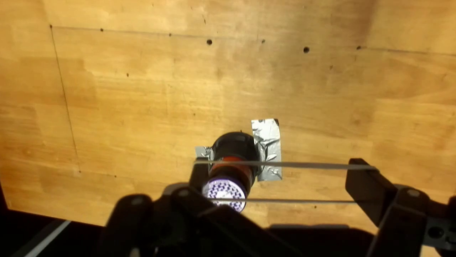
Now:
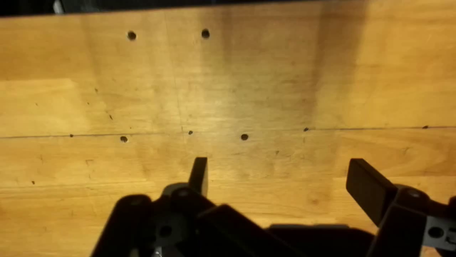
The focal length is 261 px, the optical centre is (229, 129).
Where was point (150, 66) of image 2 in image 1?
out of view
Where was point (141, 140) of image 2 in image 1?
[222, 44]
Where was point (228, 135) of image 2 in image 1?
[293, 47]
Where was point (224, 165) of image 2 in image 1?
[284, 75]
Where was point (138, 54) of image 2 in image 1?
out of view
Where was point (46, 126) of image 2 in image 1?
[154, 24]
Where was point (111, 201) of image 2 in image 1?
[183, 101]
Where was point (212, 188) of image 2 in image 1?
[270, 97]
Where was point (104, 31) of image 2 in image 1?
out of view
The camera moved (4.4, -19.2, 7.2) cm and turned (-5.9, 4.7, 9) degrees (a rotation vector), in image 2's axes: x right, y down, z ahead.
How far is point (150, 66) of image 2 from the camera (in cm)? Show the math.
Same point in image 1: out of view, so can't triangulate
Estimated depth ≈ 29.1 cm
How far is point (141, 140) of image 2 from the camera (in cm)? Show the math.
Same point in image 1: (222, 44)
Lens distortion: small
With the camera's turn undone = (222, 44) rotated by (5.9, -4.7, -9) degrees = (184, 16)
Parallax in y = 16 - 140 = -124 px
Pixels from centre = 16 - 129 = -113 px
Depth = (focal length · move down - pixels from centre · move ahead) / parallax = (261 · (-19.2) - (-113) · 7.2) / (-124) = (-5011.2 - (-813.6)) / (-124) = -4197.6 / (-124) = 33.9 cm
